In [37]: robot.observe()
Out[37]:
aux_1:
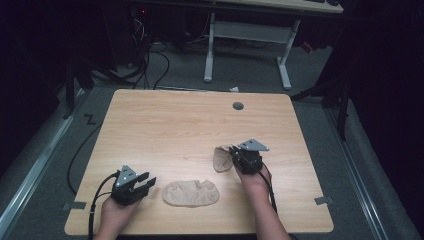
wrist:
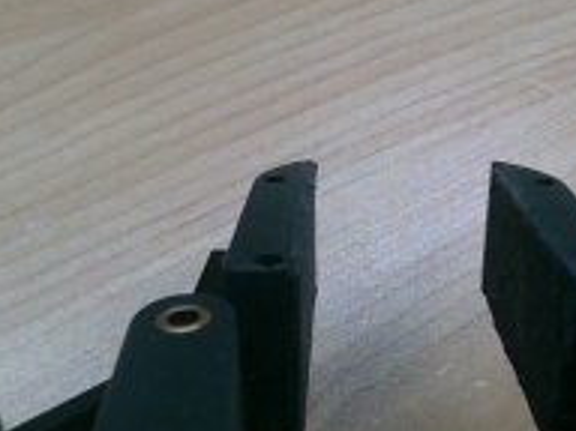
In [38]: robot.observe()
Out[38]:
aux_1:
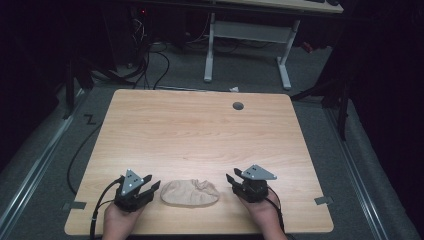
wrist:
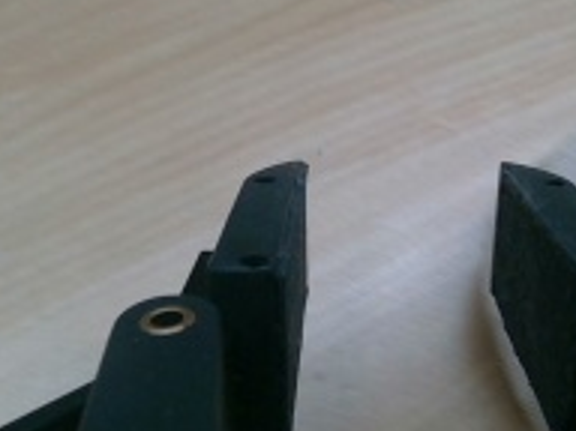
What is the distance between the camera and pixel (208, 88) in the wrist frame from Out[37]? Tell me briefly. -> About 0.163 metres.
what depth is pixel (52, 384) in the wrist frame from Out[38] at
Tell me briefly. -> The camera is 0.149 metres from pixel (52, 384) in the wrist frame from Out[38].
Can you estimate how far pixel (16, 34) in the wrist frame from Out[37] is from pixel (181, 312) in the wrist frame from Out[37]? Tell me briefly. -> approx 0.130 metres
